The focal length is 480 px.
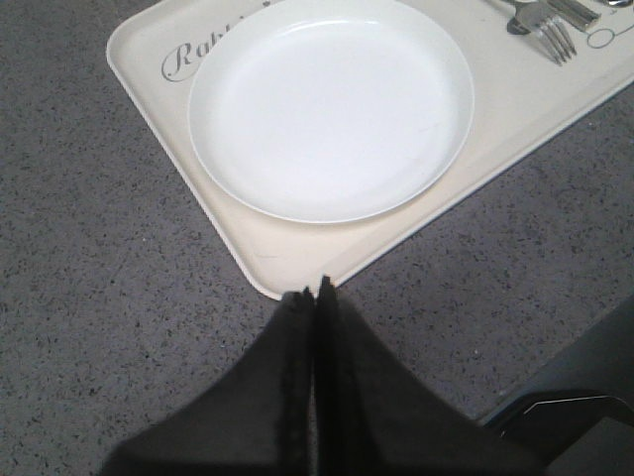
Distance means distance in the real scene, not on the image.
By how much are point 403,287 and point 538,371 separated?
0.079 meters

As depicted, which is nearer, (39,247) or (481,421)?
(481,421)

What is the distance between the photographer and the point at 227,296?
11.21 inches

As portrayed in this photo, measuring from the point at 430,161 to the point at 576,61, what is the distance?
13.0 centimetres

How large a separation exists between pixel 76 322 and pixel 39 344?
0.023 metres

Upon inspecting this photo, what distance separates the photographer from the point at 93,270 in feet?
0.984

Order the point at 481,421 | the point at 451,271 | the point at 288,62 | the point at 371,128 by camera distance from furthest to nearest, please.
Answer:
the point at 288,62, the point at 371,128, the point at 451,271, the point at 481,421

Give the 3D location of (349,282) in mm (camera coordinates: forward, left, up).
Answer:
(282, -18, -38)

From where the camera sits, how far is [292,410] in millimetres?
70

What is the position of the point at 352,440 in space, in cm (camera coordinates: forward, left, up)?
(6.8, -0.5, -3.1)

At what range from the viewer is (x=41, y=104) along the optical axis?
36.4cm

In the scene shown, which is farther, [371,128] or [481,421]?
[371,128]

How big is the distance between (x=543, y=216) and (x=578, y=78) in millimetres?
108

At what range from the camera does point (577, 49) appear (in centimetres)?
33.8

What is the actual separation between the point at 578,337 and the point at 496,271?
0.051 m

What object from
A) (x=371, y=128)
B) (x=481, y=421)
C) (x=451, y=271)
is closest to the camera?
(x=481, y=421)

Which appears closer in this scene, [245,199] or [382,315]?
[382,315]

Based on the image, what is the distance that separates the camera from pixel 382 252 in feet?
0.917

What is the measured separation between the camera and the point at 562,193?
292 millimetres

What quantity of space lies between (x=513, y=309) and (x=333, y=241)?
10.7 cm

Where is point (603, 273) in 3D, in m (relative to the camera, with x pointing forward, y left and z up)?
(0.269, -0.157, -0.031)

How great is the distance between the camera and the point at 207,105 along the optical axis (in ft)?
1.100

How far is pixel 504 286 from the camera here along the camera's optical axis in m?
0.271
